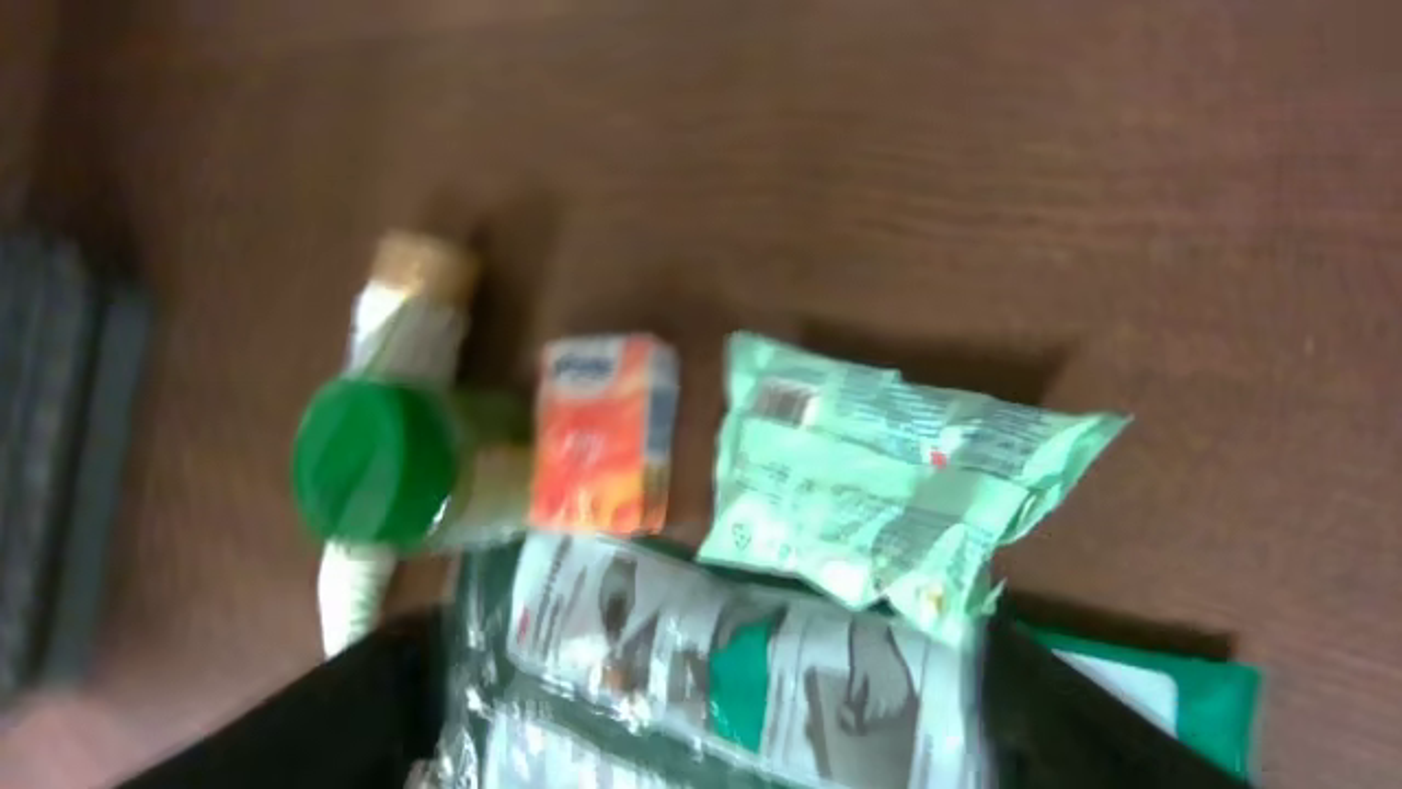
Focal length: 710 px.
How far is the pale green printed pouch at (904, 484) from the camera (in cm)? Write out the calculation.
Physical span ≈ 6.4 cm
Opposite edges: (879, 599), (926, 387)
Span in pixels = √((926 − 879)² + (599 − 387)²) = 217 px
Depth = focal length × physical span / span in pixels = 710 × 6.4 / 217 = 20.9 cm
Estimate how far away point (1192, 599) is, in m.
0.196
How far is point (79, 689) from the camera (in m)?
0.529
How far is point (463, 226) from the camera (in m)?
0.367
